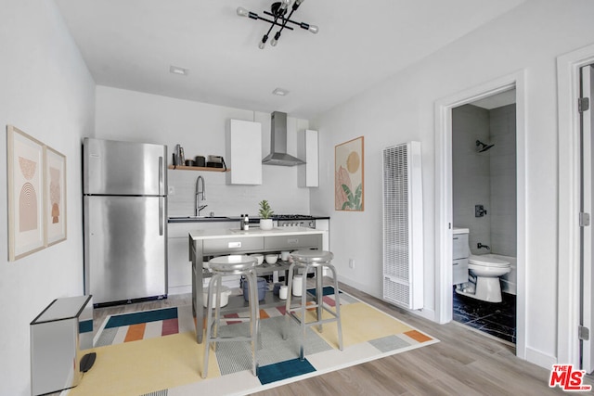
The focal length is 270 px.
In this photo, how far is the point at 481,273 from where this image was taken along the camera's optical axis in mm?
3227

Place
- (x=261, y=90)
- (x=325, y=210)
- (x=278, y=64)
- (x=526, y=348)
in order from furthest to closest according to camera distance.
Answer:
(x=325, y=210)
(x=261, y=90)
(x=278, y=64)
(x=526, y=348)

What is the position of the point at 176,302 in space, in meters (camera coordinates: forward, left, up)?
(3.19, 1.39, -1.22)

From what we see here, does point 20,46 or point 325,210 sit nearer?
point 20,46

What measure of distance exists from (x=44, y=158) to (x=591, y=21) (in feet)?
11.5

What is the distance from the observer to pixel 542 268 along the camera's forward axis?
1935 mm

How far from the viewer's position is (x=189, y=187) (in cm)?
411

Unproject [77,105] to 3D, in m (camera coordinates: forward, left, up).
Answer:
(2.63, 2.10, 0.89)

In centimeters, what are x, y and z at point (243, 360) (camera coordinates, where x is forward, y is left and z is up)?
(199, 39, -118)

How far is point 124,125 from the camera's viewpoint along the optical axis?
147 inches

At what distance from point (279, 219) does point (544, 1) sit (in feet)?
10.9

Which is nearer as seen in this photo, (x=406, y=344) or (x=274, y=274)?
(x=406, y=344)

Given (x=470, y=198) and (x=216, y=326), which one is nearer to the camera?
(x=216, y=326)

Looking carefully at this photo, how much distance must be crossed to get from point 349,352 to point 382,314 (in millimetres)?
874

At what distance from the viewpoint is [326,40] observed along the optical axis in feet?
8.27

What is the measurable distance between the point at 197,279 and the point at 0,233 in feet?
4.07

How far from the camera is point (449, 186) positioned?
2646mm

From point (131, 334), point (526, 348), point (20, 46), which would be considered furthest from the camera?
point (131, 334)

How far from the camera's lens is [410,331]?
96.7 inches

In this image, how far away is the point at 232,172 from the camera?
413 cm

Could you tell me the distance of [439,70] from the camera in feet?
8.76

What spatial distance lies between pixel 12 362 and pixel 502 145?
17.6 ft

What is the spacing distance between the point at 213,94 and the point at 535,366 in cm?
427
